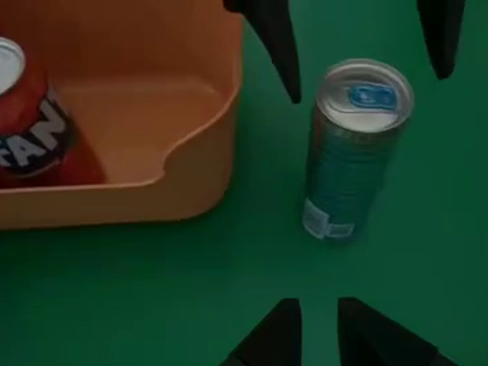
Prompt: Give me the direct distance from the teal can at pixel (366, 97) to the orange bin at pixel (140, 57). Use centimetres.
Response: 24.5

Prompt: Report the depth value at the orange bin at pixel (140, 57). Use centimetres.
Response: 38.6

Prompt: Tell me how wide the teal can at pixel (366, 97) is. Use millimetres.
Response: 48

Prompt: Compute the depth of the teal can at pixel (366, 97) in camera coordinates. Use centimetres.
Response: 23.4

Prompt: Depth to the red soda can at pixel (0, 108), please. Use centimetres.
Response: 24.6

